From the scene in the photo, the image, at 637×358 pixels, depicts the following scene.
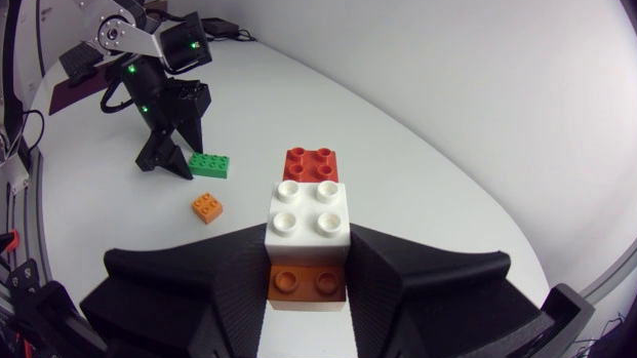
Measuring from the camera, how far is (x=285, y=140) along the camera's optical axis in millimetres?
458

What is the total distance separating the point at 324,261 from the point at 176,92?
0.254m

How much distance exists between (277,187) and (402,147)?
20.95 inches

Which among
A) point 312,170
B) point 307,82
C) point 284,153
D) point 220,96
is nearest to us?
point 312,170

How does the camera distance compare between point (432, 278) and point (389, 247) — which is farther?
point (389, 247)

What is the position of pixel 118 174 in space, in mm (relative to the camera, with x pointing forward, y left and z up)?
(282, 331, 1)

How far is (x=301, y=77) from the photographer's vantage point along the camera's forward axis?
2.304 ft

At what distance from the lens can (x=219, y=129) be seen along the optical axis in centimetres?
42.6

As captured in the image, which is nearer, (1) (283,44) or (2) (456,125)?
(2) (456,125)

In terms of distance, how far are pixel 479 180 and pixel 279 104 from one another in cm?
61.4

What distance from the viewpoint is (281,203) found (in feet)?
0.317

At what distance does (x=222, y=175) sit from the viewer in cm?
34.7

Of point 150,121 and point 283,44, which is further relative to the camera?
point 283,44

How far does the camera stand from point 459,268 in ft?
0.131

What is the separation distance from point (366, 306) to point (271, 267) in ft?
0.148

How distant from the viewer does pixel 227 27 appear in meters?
0.824

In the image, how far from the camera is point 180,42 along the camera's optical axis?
0.722ft

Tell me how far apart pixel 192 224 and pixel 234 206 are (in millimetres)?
68

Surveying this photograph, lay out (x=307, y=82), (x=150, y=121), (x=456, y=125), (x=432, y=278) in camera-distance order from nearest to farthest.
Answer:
(x=432, y=278)
(x=150, y=121)
(x=456, y=125)
(x=307, y=82)

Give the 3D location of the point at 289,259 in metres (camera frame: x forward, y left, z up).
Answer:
(0.090, 0.011, -0.032)

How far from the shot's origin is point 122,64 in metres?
0.168

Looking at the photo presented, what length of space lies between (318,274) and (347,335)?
216mm

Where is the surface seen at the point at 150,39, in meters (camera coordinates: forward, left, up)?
(0.177, 0.190, 0.155)
